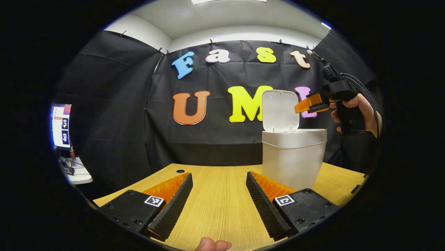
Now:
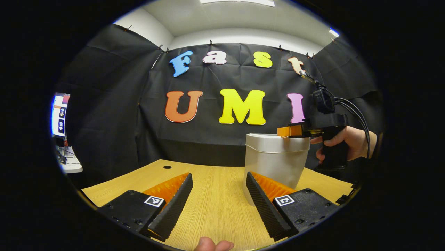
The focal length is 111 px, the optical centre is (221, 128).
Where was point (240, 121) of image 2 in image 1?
[251, 118]
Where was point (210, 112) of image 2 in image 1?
[220, 111]
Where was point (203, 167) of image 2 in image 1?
[218, 168]
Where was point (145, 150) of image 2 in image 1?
[156, 156]
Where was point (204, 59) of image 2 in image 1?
[207, 58]
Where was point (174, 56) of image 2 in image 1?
[175, 58]
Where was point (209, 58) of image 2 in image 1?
[212, 57]
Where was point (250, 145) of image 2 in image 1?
[267, 142]
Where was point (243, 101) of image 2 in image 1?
[252, 98]
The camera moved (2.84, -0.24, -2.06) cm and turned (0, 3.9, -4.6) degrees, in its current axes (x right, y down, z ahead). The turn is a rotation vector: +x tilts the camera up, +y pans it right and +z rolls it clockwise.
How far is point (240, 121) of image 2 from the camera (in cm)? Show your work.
Same point in image 1: (251, 118)
Lens distortion: small
Corrected for the turn = (251, 118) rotated by (0, -3.9, 4.6) degrees = (244, 120)
Shift in x = 244 - 240 = 4 px, too small to triangulate
Depth by eye ≈ 78.3 cm
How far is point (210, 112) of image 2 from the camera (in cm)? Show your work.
Same point in image 1: (220, 111)
Lens distortion: small
Corrected for the turn = (220, 111) rotated by (0, -3.9, 4.6) degrees = (214, 111)
Shift in x = 214 - 210 = 4 px, too small to triangulate
Depth by eye ≈ 78.2 cm
